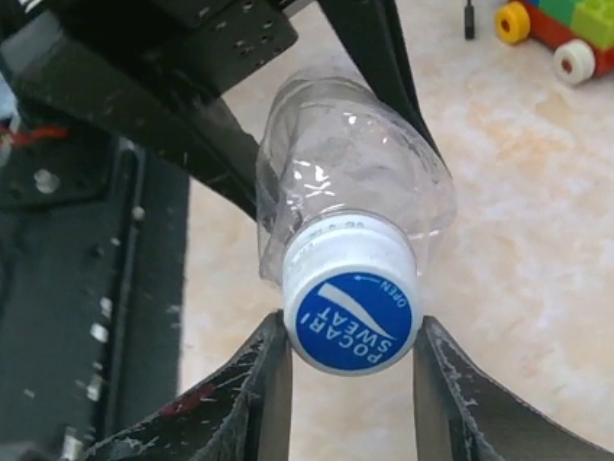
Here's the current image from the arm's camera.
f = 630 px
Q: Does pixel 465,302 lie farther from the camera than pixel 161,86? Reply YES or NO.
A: YES.
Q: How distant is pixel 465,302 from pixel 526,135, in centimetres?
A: 13.6 centimetres.
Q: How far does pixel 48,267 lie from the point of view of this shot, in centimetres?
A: 37.3 centimetres.
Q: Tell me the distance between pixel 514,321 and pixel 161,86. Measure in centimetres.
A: 20.3 centimetres.
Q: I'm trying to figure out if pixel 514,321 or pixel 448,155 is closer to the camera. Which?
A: Pixel 514,321.
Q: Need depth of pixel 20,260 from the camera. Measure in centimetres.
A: 37.8 centimetres.
